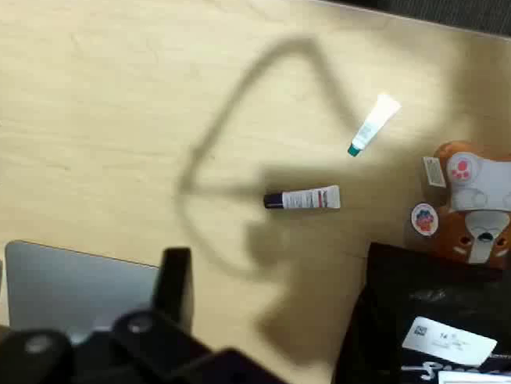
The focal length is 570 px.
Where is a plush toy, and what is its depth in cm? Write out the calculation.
Location: (494, 183)
Endpoints: (480, 264), (494, 156)
Size in the image = sqrt((494 - 480)^2 + (264 - 156)^2) = 109 px
Physical size ≈ 11.2 cm
Depth = focal length * physical size / size in the image = 570 * 11.2 / 109 = 58.6 cm
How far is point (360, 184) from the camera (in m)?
0.630
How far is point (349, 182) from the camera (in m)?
0.630
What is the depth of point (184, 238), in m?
0.697
